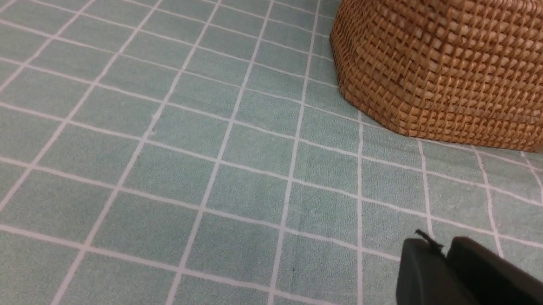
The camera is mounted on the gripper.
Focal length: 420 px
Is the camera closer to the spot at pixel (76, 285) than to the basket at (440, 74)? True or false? true
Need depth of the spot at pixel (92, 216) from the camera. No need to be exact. approximately 22 cm
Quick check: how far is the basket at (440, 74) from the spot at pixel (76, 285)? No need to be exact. approximately 25 cm
